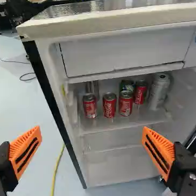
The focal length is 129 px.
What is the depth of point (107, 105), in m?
0.51
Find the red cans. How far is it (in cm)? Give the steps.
Position in the image: (109, 105)
Opposite edges: (109, 92), (109, 117)
Size in the image = 117 - 92 = 25 px
True size ~ 10.4 cm
Distance from the camera = focal length * true size / size in the image = 129 * 10.4 / 25 = 53.7 cm
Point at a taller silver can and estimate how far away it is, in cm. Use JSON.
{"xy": [159, 91], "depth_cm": 51.4}
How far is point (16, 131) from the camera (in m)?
1.05
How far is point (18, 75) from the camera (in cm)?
182.2
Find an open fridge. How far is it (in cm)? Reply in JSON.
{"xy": [138, 23], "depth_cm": 20.3}
